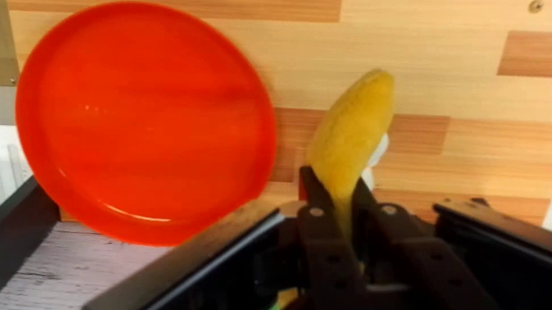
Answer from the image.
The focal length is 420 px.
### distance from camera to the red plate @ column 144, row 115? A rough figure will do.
Approximately 13 in

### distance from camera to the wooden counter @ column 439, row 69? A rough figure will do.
Approximately 12 in

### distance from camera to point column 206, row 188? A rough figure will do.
Approximately 13 in

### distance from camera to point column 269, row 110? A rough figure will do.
Approximately 12 in

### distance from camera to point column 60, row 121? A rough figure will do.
Approximately 13 in

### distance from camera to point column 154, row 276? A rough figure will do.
Approximately 4 in

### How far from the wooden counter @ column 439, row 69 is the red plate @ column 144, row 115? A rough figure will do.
Approximately 9 in

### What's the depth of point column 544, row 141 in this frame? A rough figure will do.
Approximately 13 in

